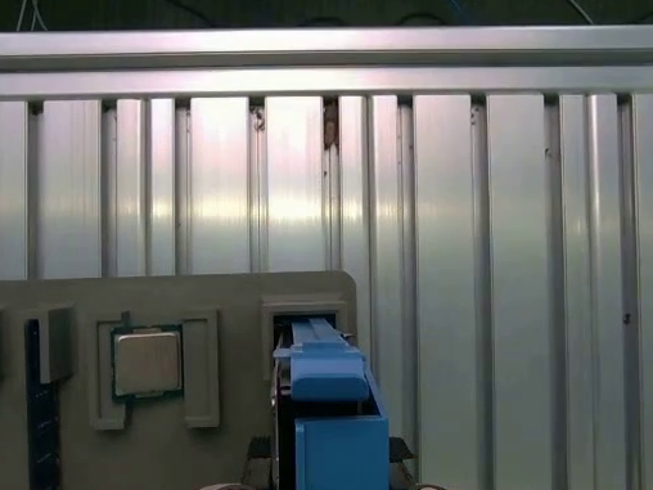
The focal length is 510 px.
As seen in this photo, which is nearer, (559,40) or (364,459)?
(364,459)

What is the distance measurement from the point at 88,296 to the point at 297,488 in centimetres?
18.8

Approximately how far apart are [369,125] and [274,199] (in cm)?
6.6

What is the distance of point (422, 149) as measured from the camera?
28.1 centimetres

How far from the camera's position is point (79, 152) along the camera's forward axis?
0.267 meters

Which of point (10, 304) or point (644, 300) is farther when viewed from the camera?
point (644, 300)

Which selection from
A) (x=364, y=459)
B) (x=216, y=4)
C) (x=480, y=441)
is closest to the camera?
(x=364, y=459)

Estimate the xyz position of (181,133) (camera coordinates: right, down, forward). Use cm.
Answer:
(-7.9, -6.1, 27.5)

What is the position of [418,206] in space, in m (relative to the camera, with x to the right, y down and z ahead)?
(0.049, -0.020, 0.278)

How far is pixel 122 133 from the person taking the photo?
270mm

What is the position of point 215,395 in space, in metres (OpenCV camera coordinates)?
(-0.055, 0.075, 0.247)

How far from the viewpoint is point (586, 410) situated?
278 mm

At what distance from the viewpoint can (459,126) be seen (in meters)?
0.283

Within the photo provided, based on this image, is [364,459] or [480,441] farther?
[480,441]

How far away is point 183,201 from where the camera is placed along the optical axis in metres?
0.272

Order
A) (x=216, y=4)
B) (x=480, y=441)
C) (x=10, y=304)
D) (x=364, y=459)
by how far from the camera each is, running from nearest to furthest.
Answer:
(x=364, y=459) < (x=10, y=304) < (x=480, y=441) < (x=216, y=4)

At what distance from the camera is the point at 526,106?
286 millimetres

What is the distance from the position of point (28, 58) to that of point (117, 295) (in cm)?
13.8

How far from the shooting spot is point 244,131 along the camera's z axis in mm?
274

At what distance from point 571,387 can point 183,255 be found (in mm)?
220

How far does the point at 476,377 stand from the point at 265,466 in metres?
0.175

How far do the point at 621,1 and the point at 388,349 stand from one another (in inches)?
50.19

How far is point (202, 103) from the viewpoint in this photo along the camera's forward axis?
0.897ft
